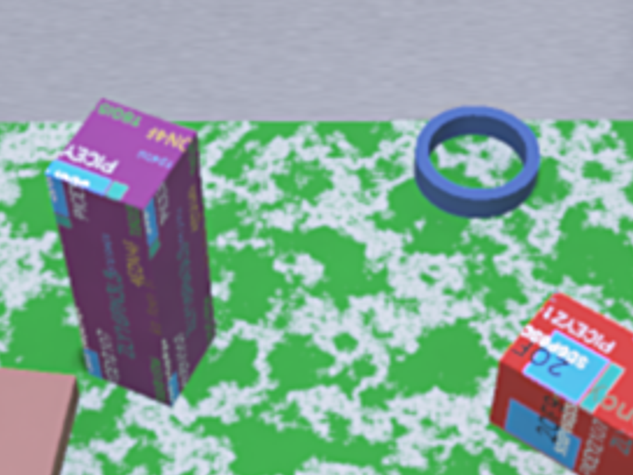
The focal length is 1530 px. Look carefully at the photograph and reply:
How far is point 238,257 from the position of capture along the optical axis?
3.797ft

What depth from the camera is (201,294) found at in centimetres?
104.9

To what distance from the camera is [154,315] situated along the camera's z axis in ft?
3.236

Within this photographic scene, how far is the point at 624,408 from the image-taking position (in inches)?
38.70

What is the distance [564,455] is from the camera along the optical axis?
1034 millimetres
